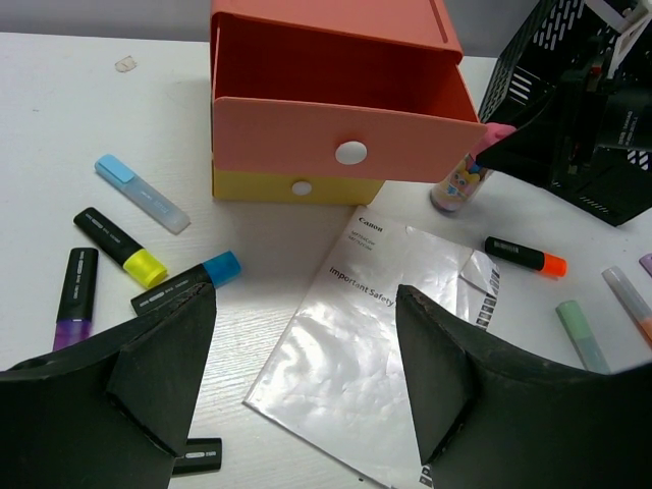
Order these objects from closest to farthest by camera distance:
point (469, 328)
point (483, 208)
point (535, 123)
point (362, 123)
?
point (469, 328)
point (362, 123)
point (535, 123)
point (483, 208)

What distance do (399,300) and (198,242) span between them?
1.045 ft

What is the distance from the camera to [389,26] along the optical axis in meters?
0.294

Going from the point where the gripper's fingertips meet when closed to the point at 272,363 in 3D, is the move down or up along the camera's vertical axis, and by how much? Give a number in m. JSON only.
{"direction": "down", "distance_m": 0.092}

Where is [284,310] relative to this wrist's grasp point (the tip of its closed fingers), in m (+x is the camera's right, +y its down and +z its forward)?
(-0.029, 0.046, 0.257)

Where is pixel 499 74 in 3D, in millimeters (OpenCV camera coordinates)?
(280, -268, 611)

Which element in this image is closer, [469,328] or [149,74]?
[469,328]

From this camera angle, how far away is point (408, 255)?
0.458m

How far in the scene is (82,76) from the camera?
1.581ft

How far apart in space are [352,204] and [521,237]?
236 mm

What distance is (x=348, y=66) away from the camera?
338 mm

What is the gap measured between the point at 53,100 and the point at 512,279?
1.928 feet

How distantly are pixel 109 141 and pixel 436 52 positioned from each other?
0.358 m

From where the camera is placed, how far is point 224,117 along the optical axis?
0.790ft

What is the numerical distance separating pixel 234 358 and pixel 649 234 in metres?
0.627

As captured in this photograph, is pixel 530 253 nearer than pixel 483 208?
Yes

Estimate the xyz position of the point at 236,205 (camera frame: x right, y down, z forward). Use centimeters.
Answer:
(-9.1, -4.8, 45.0)

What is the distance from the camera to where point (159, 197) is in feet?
1.376

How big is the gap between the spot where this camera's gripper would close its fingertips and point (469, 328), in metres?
0.066

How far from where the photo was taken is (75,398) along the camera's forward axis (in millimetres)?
66

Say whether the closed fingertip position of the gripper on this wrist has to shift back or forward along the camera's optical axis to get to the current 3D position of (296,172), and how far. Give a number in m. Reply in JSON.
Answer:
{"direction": "forward", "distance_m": 0.149}

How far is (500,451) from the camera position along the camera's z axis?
0.065 meters

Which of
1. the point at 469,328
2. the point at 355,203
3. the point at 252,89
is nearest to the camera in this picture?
the point at 469,328

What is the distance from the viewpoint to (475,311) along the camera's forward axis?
1.367 feet

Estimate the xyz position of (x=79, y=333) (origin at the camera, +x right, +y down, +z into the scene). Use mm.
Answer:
(-205, 73, 341)

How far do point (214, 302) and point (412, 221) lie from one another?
0.384 metres

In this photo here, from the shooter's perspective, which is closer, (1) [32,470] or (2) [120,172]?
(1) [32,470]
